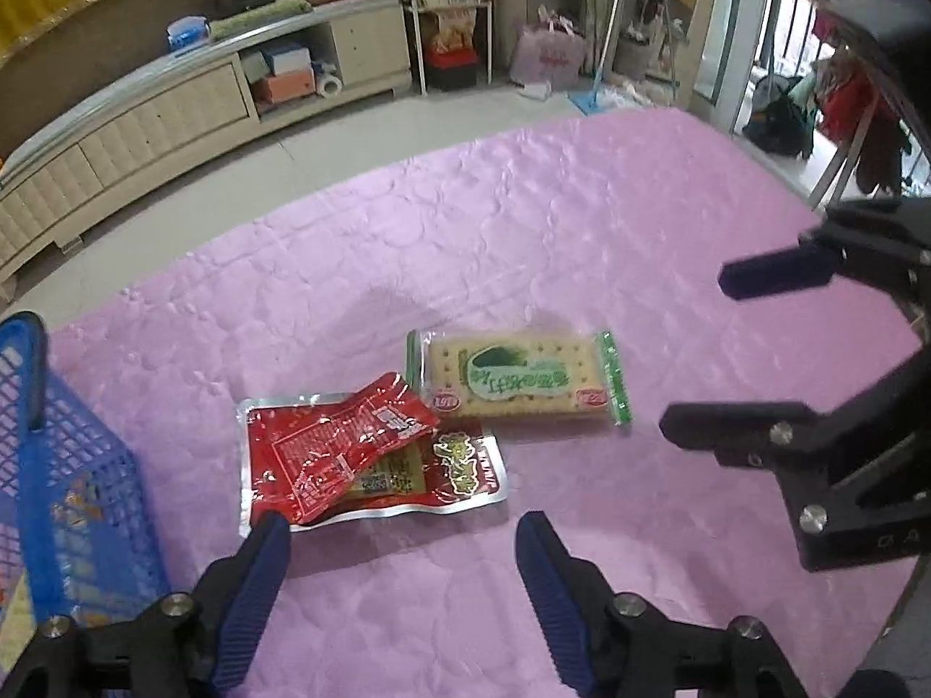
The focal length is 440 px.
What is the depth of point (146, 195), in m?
1.248
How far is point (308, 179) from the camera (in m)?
1.134
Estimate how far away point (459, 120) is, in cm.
123.1
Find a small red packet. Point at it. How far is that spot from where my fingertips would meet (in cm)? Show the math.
Where the fingertips would meet: pixel (399, 515), depth ≈ 13.1 cm
Small red packet: pixel (307, 458), depth ≈ 22.3 cm
Ahead = object depth - fingertip depth = 22.3 - 13.1 = 9.2 cm
Right of the fingertips ≈ -4.8 cm
Down from the fingertips ≈ -0.5 cm
Straight-line distance = √(ahead² + right² + down²) = √(9.2² + (-4.8)² + (-0.5)²) = 10.4 cm
